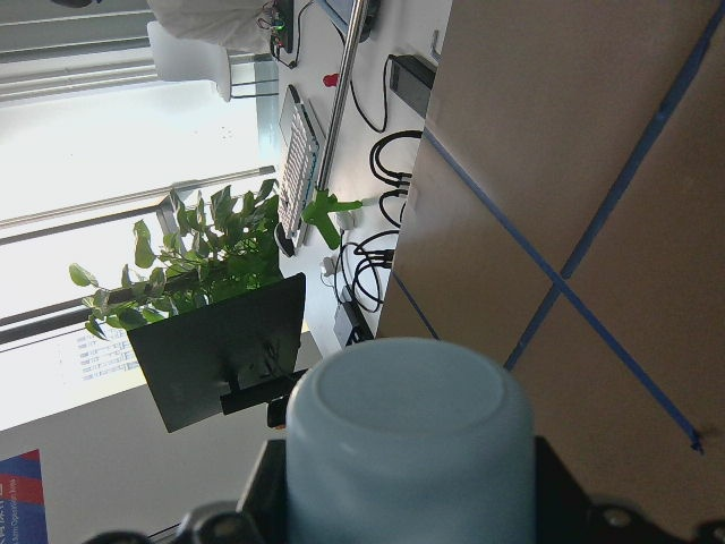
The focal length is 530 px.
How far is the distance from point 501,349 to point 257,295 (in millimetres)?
505

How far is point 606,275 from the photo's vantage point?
413mm

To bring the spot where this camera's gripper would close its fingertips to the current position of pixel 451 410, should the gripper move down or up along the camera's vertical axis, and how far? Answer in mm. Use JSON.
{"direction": "up", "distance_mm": 28}

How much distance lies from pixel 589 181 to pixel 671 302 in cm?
10.6

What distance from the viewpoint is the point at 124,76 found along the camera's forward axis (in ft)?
10.56

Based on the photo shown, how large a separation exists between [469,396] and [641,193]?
31.2 centimetres

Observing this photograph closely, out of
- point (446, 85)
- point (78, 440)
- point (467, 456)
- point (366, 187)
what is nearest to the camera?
point (467, 456)

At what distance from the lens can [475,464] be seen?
0.335ft

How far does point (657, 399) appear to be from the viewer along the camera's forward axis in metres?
0.40

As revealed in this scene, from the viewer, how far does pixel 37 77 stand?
9.883ft

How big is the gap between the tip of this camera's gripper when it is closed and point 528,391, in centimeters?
42.6

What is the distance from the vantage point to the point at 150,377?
978 millimetres

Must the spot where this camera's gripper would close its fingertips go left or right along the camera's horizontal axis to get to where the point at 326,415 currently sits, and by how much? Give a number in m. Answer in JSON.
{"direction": "left", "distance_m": 0.020}

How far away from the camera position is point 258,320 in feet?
3.28

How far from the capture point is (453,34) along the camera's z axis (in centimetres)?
49.9

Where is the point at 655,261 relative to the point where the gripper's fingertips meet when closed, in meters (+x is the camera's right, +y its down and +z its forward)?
(0.192, -0.065, 0.210)

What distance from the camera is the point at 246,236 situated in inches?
117.40

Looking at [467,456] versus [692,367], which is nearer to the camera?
[467,456]

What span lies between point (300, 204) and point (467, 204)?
0.75 meters

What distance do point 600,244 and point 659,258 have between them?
0.164ft

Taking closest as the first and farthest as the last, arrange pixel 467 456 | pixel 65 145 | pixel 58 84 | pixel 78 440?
pixel 467 456 < pixel 78 440 < pixel 58 84 < pixel 65 145

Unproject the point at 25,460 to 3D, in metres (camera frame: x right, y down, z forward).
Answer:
(-1.428, 0.793, 2.202)

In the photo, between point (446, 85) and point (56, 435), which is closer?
point (446, 85)

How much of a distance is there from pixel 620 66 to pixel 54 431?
2610mm

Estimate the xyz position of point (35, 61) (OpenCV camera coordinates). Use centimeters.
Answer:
(-186.2, -119.0, 296.1)

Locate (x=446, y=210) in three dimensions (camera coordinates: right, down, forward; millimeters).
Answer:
(92, -70, 594)

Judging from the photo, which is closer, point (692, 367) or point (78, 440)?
point (692, 367)
